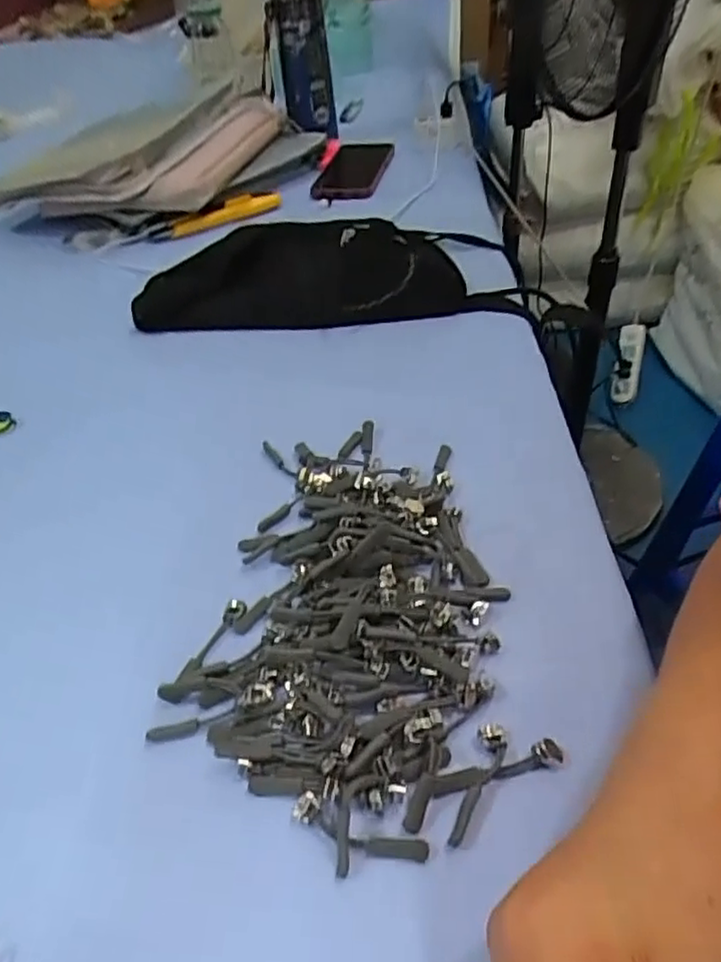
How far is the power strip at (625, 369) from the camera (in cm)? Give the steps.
Edges: (633, 323), (620, 405)
True size ≈ 19.9 cm
Apparent size = √((633 - 620)² + (405 - 323)²) = 83 px
Focal length ≈ 660 px
Depth = focal length × true size / apparent size = 660 × 19.9 / 83 = 158.2 cm
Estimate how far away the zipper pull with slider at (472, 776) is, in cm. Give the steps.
Edges: (433, 783), (562, 750)
True size ≈ 5.9 cm
Apparent size = √((562 - 433)² + (783 - 750)²) = 133 px
Depth = focal length × true size / apparent size = 660 × 5.9 / 133 = 29.3 cm
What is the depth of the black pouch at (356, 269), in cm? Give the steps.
Edges: (130, 306), (525, 290)
True size ≈ 36.1 cm
Apparent size = √((525 - 130)² + (306 - 290)²) = 395 px
Depth = focal length × true size / apparent size = 660 × 36.1 / 395 = 60.3 cm
